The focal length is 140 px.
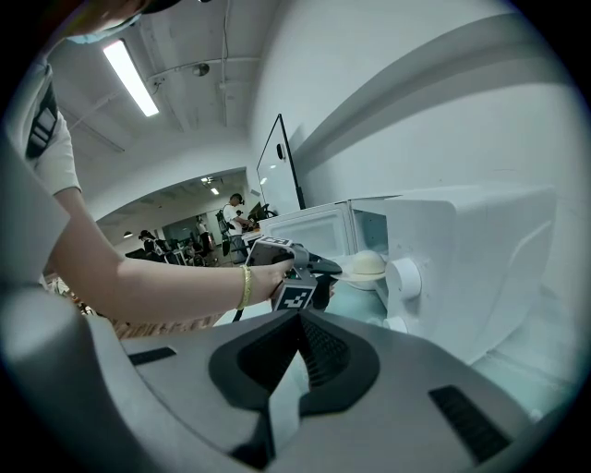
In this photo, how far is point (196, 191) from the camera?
12.226 ft

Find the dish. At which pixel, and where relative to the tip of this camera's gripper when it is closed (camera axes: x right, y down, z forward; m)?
(367, 267), offset (0.161, 0.013, 0.182)

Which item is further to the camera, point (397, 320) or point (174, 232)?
point (174, 232)

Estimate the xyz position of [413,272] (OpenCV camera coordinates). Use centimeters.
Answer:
(9.4, 2.9, 9.3)

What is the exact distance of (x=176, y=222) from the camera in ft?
12.057

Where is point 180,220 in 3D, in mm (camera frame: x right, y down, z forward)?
(-3678, -546, 3648)

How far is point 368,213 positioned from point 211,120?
3604mm

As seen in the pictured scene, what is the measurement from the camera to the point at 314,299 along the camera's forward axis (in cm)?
24.1

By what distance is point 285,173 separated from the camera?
3.356 ft

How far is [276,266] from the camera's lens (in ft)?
0.756

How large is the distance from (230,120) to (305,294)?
3516mm

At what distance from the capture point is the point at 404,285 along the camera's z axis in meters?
0.093

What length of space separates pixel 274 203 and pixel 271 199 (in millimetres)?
101

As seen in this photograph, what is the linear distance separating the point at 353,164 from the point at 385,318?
87.3 centimetres

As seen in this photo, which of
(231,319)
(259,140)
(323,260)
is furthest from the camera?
(259,140)

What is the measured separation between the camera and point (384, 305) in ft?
0.921

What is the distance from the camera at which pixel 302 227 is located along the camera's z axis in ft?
1.736

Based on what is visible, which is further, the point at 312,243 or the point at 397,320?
the point at 312,243
